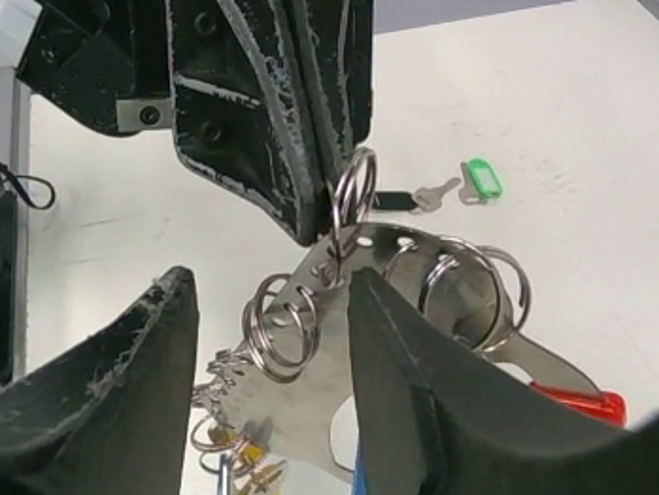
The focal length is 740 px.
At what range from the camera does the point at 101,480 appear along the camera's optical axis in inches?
2.70

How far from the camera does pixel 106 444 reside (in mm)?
71

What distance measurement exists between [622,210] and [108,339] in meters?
0.618

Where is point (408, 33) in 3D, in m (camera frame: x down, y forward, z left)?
(-0.242, 0.820, -0.088)

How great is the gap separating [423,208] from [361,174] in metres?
0.498

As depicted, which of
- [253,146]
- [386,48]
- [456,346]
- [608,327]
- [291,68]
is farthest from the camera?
[386,48]

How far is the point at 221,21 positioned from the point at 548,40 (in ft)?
2.273

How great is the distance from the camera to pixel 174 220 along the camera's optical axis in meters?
0.641

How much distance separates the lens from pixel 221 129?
0.652 feet

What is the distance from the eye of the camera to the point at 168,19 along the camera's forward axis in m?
0.193

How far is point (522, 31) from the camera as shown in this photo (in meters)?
0.822

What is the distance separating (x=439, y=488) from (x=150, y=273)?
55.2 centimetres

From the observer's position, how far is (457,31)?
2.700 feet

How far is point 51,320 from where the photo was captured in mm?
573

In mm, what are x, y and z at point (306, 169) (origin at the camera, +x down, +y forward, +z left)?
(-17, 155, 5)

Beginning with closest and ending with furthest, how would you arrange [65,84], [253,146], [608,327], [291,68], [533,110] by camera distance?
[291,68] < [253,146] < [65,84] < [608,327] < [533,110]

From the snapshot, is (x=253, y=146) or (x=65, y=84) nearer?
(x=253, y=146)

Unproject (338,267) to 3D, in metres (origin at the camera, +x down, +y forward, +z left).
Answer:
(0.004, 0.164, -0.002)

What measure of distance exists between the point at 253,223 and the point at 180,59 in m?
0.444

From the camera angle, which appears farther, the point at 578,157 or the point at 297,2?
the point at 578,157

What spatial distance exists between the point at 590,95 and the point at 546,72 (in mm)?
52

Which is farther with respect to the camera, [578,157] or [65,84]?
[578,157]

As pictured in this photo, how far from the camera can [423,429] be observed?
0.258 feet
